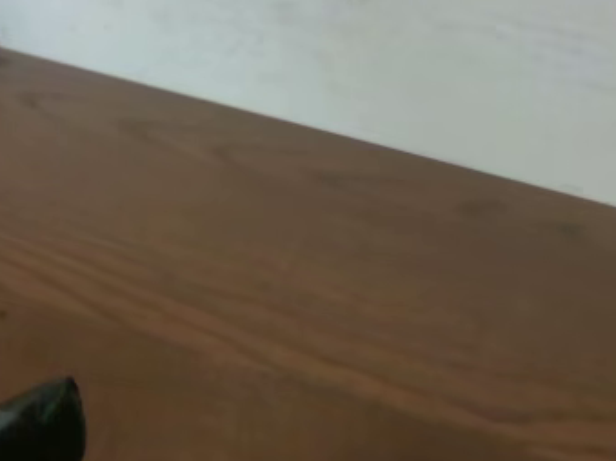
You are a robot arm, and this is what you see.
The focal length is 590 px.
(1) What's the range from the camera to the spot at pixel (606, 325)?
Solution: 398 mm
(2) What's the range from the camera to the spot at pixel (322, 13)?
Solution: 566 mm
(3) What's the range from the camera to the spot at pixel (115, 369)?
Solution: 323 mm
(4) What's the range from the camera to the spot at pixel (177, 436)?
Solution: 292 mm
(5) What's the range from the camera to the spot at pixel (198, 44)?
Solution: 624 mm
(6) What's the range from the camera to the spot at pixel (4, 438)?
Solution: 83 mm
